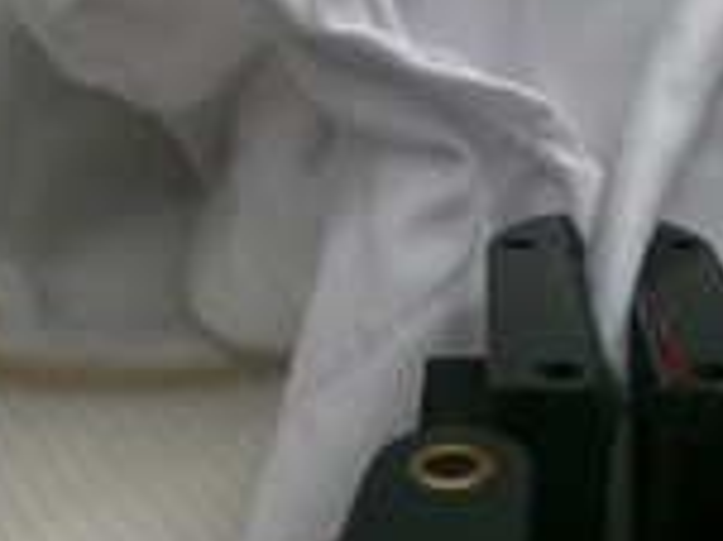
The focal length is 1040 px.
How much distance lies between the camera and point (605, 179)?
10.2 cm

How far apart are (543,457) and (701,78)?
0.047m

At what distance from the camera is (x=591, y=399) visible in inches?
3.02

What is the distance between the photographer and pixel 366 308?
0.111 metres

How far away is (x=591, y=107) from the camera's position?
0.111 meters

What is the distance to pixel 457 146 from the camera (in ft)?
0.371

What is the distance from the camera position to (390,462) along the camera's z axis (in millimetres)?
72

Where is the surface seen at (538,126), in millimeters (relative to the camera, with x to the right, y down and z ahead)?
(18, -15, 106)

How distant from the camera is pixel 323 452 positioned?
11.2cm

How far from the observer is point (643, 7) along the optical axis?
0.111 metres

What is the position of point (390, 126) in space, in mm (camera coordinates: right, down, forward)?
(4, -16, 117)

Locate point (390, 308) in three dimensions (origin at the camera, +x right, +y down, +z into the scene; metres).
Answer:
(0.003, 0.004, 0.110)

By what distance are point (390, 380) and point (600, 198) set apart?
0.094ft

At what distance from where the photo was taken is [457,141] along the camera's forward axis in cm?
11.3

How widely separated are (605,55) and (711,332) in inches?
1.65
